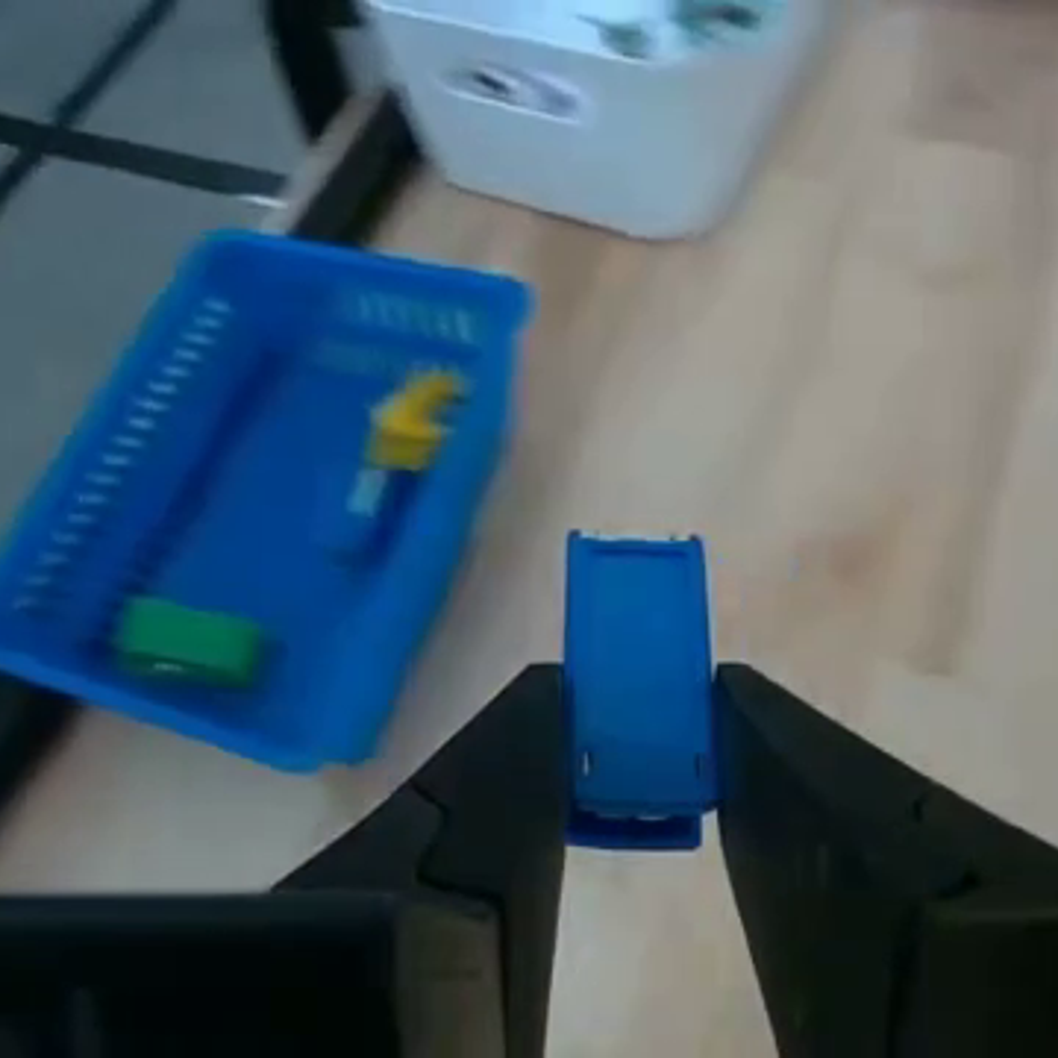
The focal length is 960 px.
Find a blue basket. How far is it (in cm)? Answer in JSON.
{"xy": [116, 559], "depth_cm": 28.7}
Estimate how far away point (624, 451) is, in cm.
31.4
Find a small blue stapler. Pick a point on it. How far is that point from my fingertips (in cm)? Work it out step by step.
Where the fingertips would meet: at (647, 704), depth ≈ 11.0 cm
Small blue stapler: at (636, 683), depth ≈ 10.6 cm
Ahead = object depth - fingertip depth = 10.6 - 11.0 = -0.4 cm
Right of the fingertips ≈ -0.2 cm
Down from the fingertips ≈ -0.3 cm
Total distance = sqrt(ahead^2 + right^2 + down^2) = sqrt((-0.4)^2 + (-0.2)^2 + (-0.3)^2) = 0.5 cm
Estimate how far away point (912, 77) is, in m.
0.380
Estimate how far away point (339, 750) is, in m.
0.236
